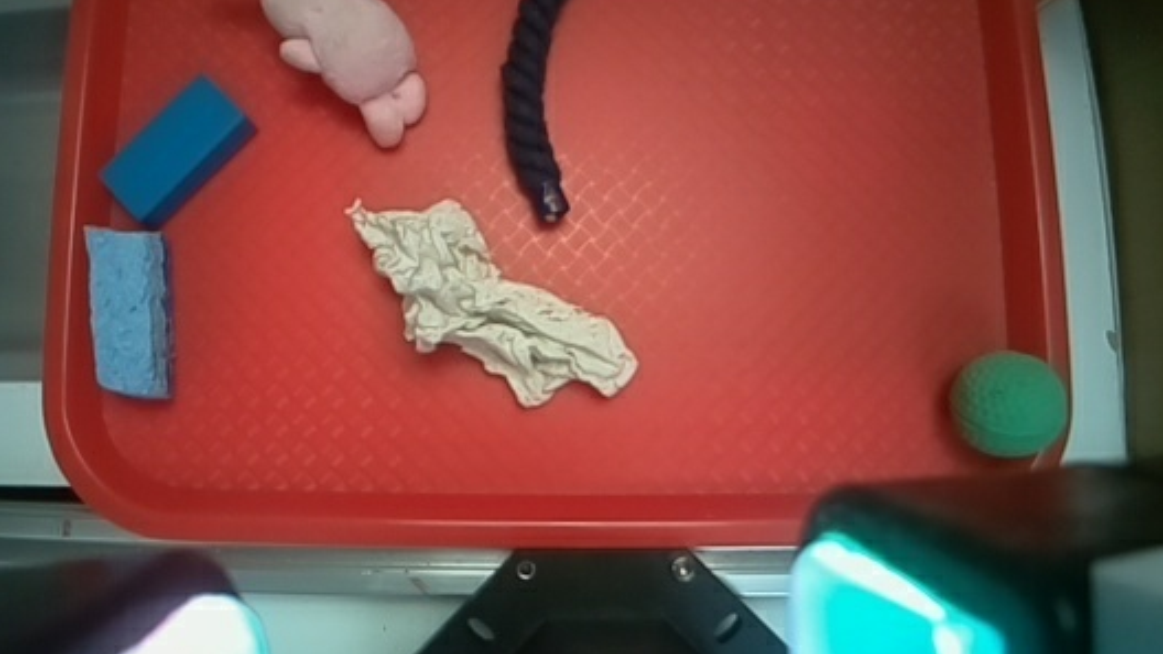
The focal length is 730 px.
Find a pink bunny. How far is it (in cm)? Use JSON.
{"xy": [335, 27], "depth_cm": 27.4}
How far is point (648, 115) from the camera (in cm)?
30.4
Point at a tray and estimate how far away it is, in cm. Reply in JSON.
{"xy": [529, 505], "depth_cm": 28.4}
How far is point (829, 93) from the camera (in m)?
0.31
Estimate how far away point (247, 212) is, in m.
0.30
